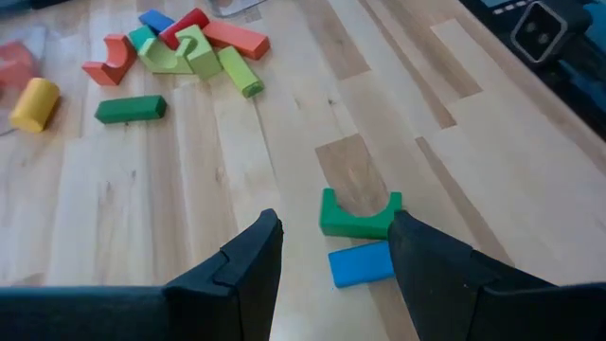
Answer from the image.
[request] From the green arch block @ (x=342, y=224), how far is the yellow cylinder @ (x=32, y=110) (inches)?
[reply] ~14.9 inches.
[request] Give the depth of the green arch block @ (x=342, y=224) relative to the camera. Measure in inches.
[reply] ~8.8 inches.
[request] Measure longest side of the yellow cylinder @ (x=32, y=110). Measure in inches.
[reply] ~2.6 inches.
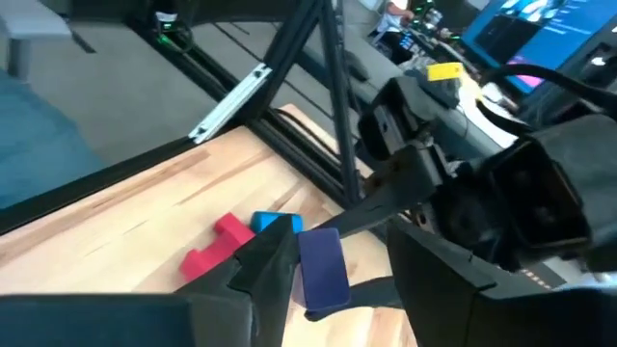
[request] Give the depth of the blue block @ (x=322, y=260) relative to the camera. Measure in inches.
[reply] ~4.0 inches.
[request] Measure longest side of the blue block @ (x=322, y=260). Measure in inches.
[reply] ~1.0 inches.
